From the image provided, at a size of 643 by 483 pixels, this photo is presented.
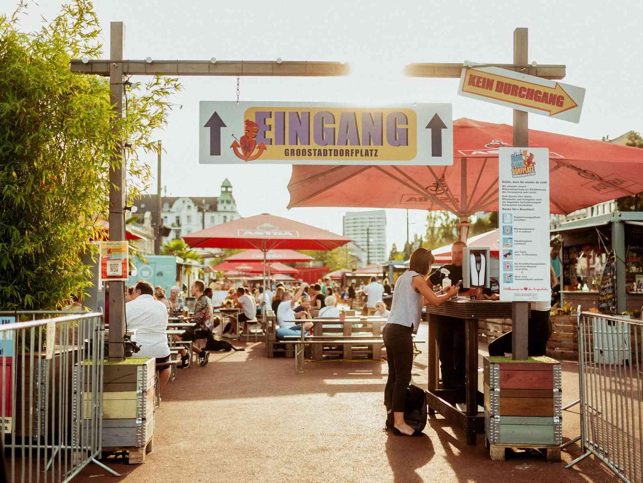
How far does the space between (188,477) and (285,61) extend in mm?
3755

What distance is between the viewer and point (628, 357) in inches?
171

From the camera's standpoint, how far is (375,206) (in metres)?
11.2

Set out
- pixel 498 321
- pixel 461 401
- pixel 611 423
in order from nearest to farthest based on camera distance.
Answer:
pixel 611 423, pixel 461 401, pixel 498 321

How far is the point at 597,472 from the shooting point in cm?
513

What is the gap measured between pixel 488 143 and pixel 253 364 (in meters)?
6.56

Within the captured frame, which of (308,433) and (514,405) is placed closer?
(514,405)

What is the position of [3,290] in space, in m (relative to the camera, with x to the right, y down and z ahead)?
(-2.75, 0.42, 5.62)

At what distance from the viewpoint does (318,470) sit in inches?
202

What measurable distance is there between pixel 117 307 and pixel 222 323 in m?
12.8

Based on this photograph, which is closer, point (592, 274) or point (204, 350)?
point (204, 350)

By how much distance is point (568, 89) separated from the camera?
5.92 m

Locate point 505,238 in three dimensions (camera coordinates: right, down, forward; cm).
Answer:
(162, -2, 573)

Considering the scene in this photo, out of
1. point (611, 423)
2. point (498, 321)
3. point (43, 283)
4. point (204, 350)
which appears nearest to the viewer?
point (611, 423)

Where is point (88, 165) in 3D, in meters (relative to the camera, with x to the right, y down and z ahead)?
(-2.09, -0.68, 5.82)

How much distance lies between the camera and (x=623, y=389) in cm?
477

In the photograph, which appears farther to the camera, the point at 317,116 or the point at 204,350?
the point at 204,350

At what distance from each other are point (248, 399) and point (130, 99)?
4128 millimetres

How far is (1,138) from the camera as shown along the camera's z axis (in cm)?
542

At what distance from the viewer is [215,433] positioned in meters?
6.45

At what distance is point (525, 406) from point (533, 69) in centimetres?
302

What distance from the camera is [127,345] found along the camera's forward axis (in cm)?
584

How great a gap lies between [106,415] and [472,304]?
130 inches
